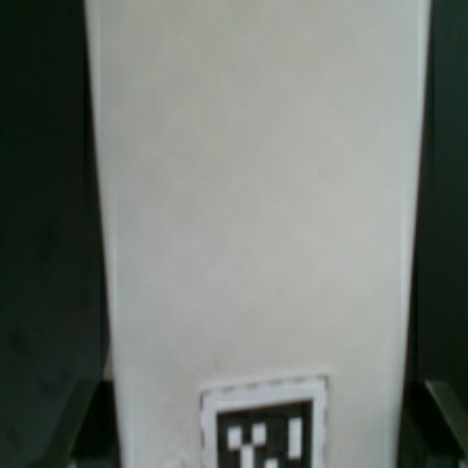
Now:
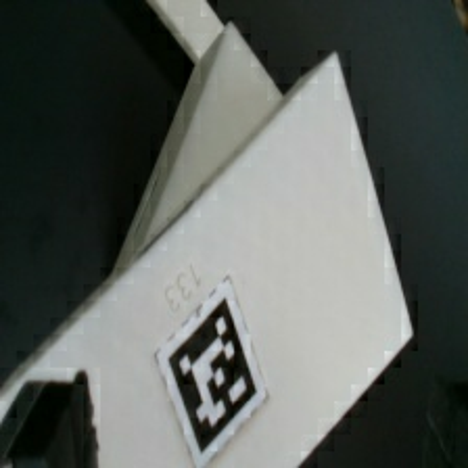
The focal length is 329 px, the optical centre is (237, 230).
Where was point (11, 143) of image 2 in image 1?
[2, 135]
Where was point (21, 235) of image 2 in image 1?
[21, 236]
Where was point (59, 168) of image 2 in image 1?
[57, 156]
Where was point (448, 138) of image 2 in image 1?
out of view
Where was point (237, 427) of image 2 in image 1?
out of view
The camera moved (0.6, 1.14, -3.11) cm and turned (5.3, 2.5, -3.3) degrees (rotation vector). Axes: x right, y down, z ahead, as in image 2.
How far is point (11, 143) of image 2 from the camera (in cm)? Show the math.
Match in image 1: (2, 135)
Lens distortion: small, but non-square pixels can throw off triangulation
Estimated depth ≈ 23.0 cm
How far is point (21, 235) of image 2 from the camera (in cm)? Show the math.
Match in image 1: (21, 236)
Lens distortion: small
With the camera's turn undone = (21, 236) rotated by (-5.3, -2.5, 3.3) degrees = (-2, 254)
Parallax in x = -2 - 21 = -23 px
Pixels from centre = -2 - 237 = -239 px
Depth = (focal length * move right - pixels from centre * move ahead) / parallax = (329 * 0.6 - (-239) * (-3.11)) / (-23) = (197.4 - 743.29) / (-23) = -545.89 / (-23) = 23.7 cm
